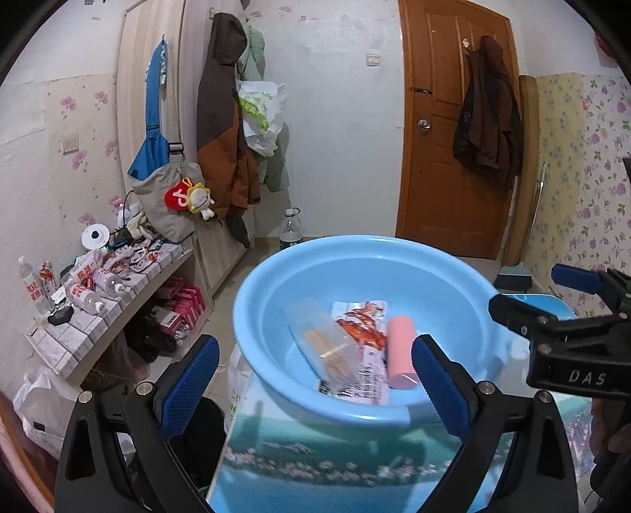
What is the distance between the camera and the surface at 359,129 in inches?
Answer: Approximately 50.7 in.
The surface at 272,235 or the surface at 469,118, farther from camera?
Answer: The surface at 272,235 is the farther one.
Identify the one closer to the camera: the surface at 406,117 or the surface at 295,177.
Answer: The closer one is the surface at 406,117.
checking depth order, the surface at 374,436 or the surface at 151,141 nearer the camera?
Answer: The surface at 374,436 is the nearer one.
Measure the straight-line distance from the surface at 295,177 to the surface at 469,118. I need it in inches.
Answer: Close to 46.0 in.
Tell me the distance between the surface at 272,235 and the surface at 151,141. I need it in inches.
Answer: roughly 44.2 in
